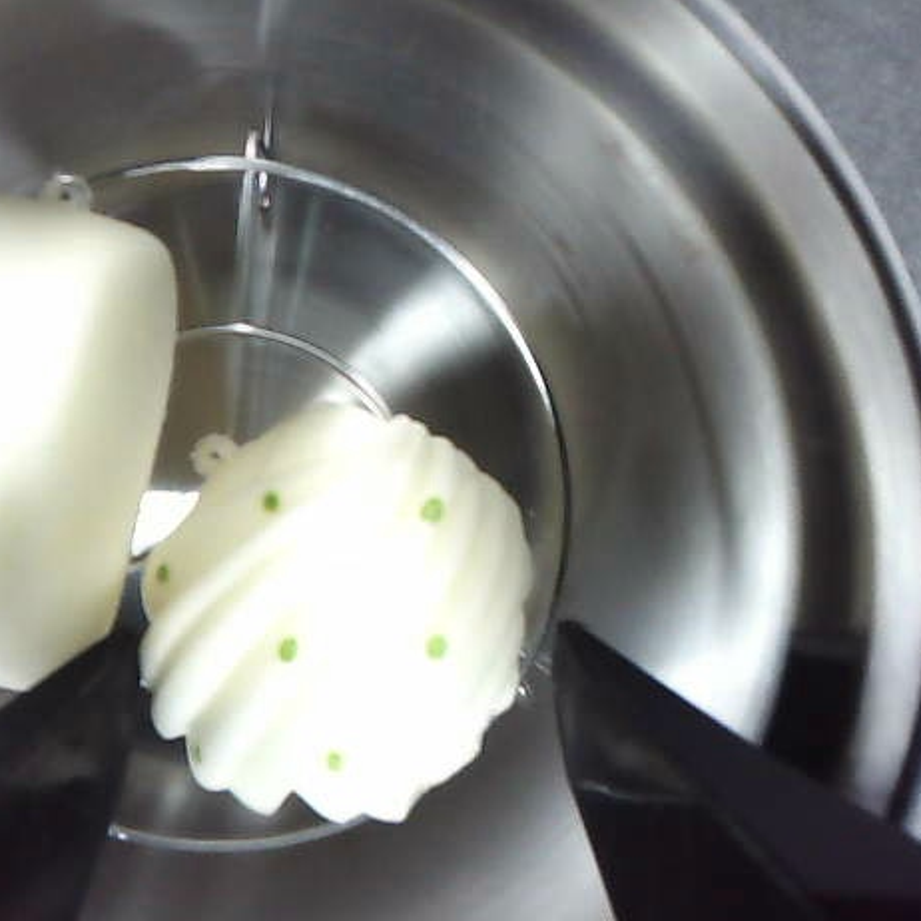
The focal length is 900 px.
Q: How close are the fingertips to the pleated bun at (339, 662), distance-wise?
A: Roughly 16 mm
